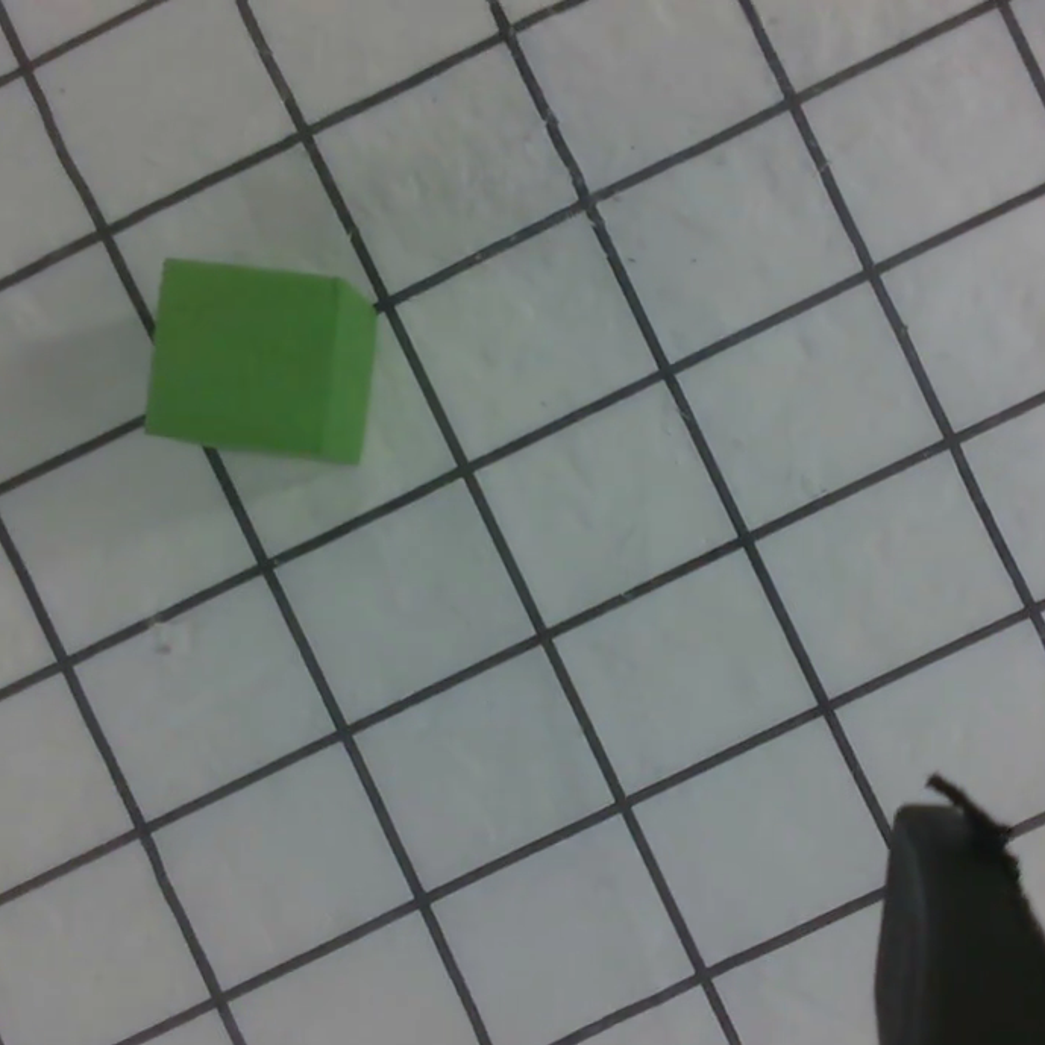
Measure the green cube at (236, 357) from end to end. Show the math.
Actual size ≈ 4.4 cm
Edge pixels: (153, 348), (373, 374)
Size in pixels = √((373 - 153)² + (374 - 348)²) = 222 px
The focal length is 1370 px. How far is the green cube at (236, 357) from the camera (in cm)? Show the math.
Depth = focal length · actual size / size in pixels = 1370 · 4.4 / 222 = 27.2 cm
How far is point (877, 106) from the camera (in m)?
0.30
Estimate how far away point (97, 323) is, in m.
0.30
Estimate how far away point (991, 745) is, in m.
0.29
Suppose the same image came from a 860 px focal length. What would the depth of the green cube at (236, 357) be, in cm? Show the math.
Depth = focal length · actual size / size in pixels = 860 · 4.4 / 222 = 17.0 cm
